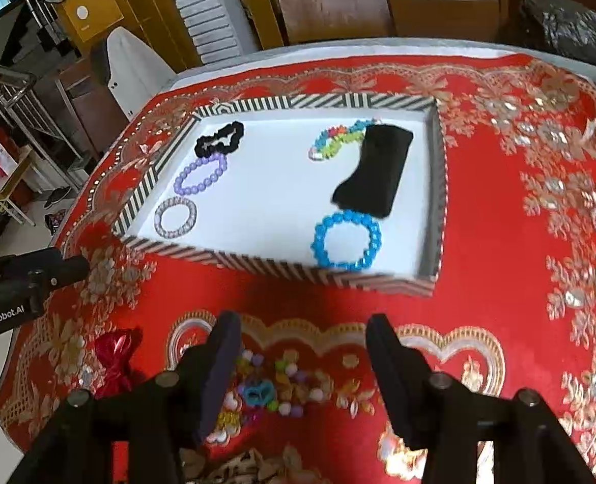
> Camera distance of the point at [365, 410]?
Somewhere near 7.5 in.
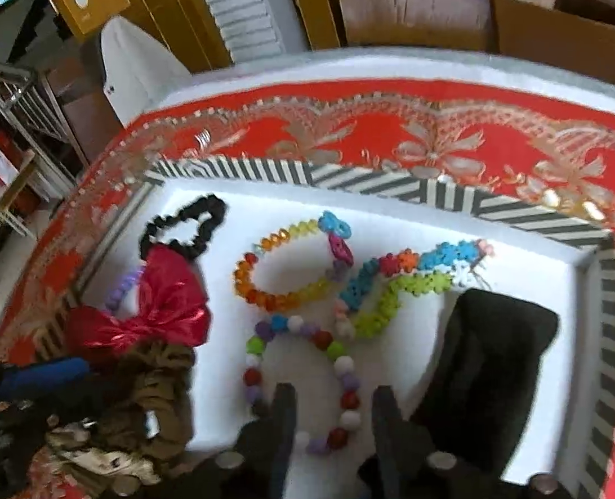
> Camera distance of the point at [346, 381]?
Somewhere near 6.1 in.
